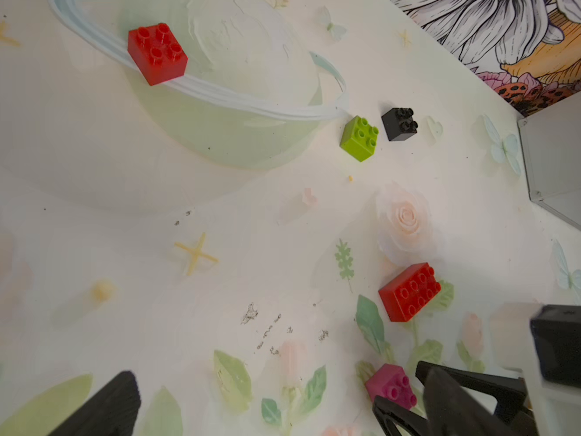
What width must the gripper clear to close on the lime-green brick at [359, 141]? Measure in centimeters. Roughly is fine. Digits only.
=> 4
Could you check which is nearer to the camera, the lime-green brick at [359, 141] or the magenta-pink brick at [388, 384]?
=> magenta-pink brick
